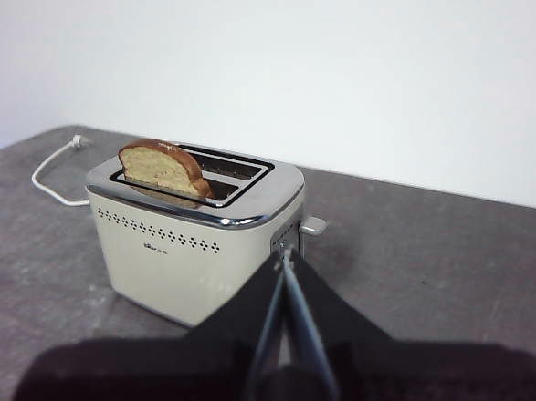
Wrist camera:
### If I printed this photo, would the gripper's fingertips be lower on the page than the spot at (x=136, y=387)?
no

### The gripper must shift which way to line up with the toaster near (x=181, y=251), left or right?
left

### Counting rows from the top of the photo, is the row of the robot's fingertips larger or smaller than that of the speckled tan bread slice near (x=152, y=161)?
larger

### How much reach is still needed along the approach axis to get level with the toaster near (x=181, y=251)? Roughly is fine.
28 centimeters

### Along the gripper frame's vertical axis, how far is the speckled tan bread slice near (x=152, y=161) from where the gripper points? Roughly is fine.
down by 7 centimeters

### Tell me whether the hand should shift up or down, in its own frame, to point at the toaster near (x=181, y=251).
down

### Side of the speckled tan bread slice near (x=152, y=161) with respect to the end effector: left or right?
left

